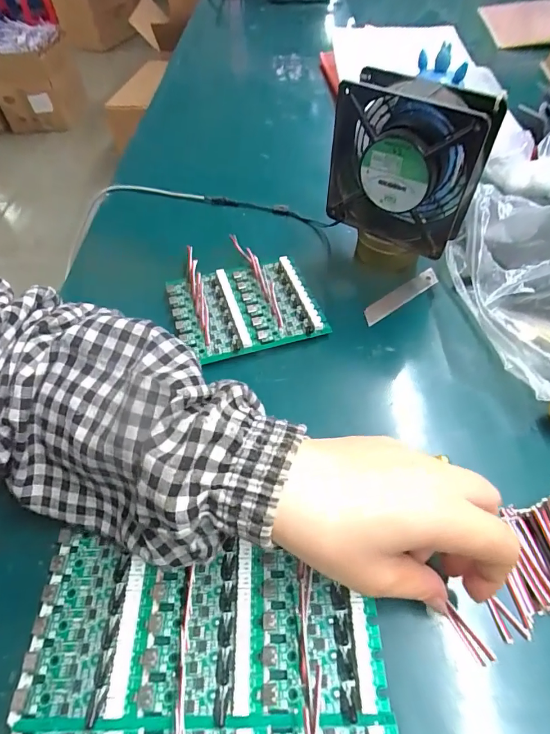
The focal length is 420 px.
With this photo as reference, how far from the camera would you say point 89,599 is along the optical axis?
0.803 feet

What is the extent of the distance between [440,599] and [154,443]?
169 mm

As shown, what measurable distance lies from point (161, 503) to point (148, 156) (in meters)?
1.020

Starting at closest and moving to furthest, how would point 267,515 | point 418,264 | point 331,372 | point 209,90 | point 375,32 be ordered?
point 267,515
point 331,372
point 418,264
point 375,32
point 209,90

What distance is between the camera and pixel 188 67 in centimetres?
76.8

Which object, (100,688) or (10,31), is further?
(10,31)

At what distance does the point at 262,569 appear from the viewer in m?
0.253

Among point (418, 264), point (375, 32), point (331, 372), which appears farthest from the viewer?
point (375, 32)

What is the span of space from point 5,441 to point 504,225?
0.439 metres

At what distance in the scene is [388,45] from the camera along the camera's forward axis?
710 millimetres

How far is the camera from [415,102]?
33.3cm

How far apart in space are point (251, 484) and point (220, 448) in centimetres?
2.3

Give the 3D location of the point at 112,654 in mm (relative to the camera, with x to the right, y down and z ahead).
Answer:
(-87, 154, 227)

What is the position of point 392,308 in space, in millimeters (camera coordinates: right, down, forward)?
(106, -52, 383)

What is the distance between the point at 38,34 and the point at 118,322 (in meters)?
2.500

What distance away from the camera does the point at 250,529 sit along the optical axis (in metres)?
0.188

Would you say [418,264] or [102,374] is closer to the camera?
[102,374]

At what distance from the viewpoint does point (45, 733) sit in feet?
0.686

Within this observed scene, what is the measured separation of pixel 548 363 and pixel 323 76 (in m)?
0.685

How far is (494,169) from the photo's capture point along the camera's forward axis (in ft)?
1.527

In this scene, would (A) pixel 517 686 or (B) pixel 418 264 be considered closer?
(A) pixel 517 686

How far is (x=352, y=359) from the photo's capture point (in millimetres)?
353

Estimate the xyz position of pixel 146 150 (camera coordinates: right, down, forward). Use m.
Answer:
(-0.300, -0.504, 0.991)
